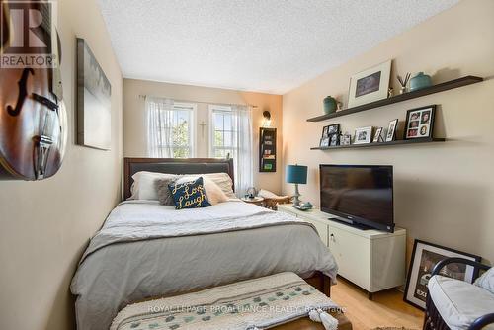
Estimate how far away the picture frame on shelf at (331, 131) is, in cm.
328.4
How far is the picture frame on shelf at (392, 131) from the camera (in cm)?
241.4
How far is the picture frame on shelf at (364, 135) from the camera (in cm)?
278.1
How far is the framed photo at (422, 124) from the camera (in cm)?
218.5
